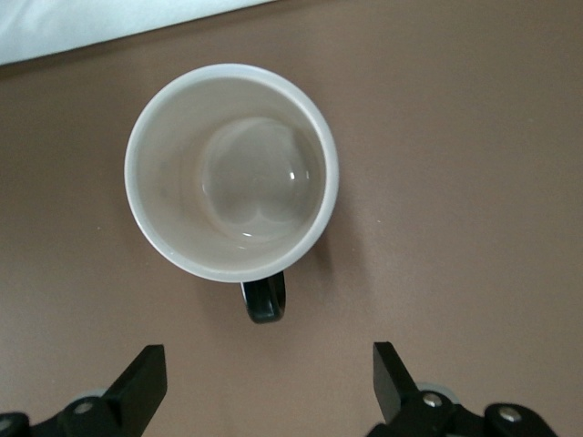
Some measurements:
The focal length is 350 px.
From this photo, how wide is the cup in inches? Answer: 3.8 in.
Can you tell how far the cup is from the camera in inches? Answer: 9.5 in.
